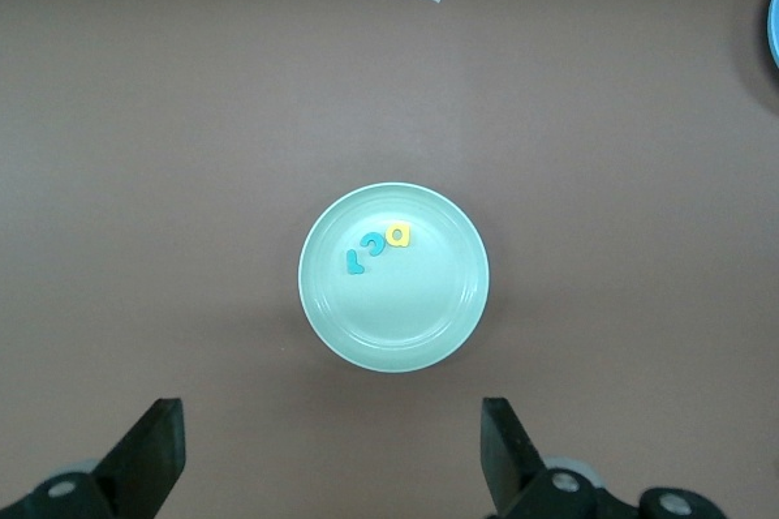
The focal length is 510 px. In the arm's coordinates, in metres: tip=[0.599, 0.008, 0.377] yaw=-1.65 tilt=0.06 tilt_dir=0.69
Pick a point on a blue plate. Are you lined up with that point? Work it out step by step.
Blue plate: pixel (392, 265)
Going straight down, the gripper lands at: (371, 259)
Error right in the picture ≈ 0.023 m
Error up in the picture ≈ -0.006 m
Picture right, in the arm's axes = (cos(yaw), sin(yaw)) = (cos(-1.65), sin(-1.65)) = (-0.079, -0.997)
Picture up, in the arm's axes = (-sin(yaw), cos(yaw)) = (0.997, -0.079)
Move = error right * picture right + error up * picture up = 0.023 * (-0.079, -0.997) + (-0.006) * (0.997, -0.079) = (-0.008, -0.022) m
Target = tip + move = (0.599, 0.008) + (-0.008, -0.022) = (0.591, -0.014) m
Length of the move = sqrt((-0.008)^2 + (-0.022)^2) = 0.023 m
Lined up (within 0.02 m)? 0.023 >= 0.02, so no
